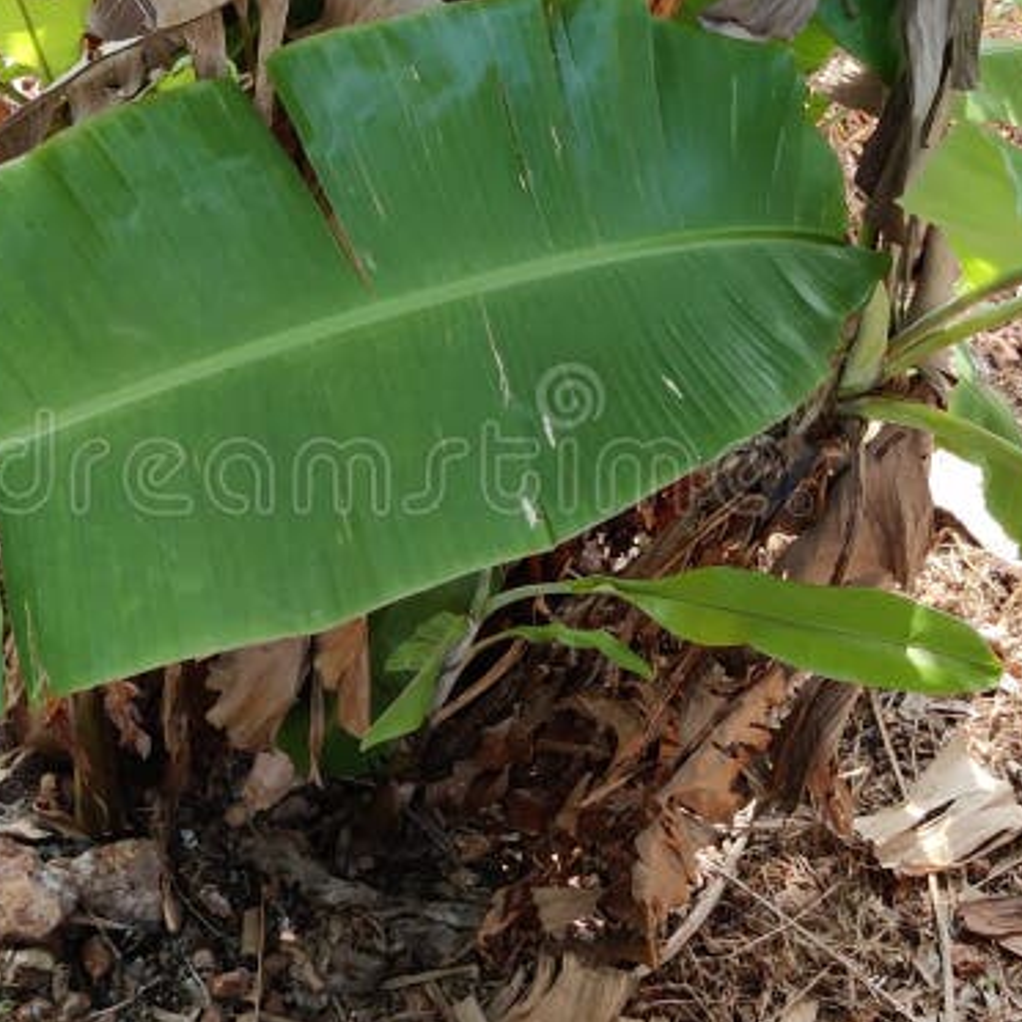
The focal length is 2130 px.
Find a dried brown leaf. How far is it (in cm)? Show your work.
Pixel: (701, 798)
Edge pixels: (644, 932), (776, 666)
Span in the image = √((776 - 644)² + (932 - 666)²) = 297 px
Actual span ≈ 29.1 cm
Depth = focal length · actual span / span in the image = 2130 · 29.1 / 297 = 208.7 cm
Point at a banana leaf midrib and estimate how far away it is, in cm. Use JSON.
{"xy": [232, 358], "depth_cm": 151.2}
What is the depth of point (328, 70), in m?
1.577
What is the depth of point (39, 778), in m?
2.314
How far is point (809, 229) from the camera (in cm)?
168.6
